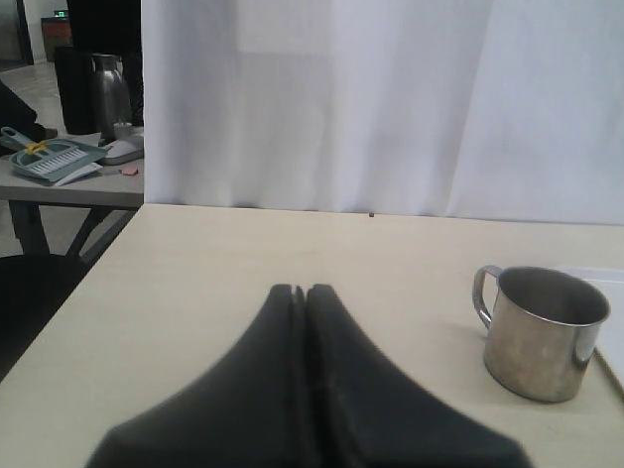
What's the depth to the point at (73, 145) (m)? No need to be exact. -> It's 0.91 meters away.
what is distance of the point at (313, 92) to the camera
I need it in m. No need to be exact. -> About 0.62 meters.
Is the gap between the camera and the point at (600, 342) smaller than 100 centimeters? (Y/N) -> Y.
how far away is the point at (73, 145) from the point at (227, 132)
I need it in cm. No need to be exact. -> Just about 42 centimeters.
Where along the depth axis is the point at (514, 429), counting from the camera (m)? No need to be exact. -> 0.38 meters.
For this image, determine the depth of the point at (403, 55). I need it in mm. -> Depth: 597 millimeters.
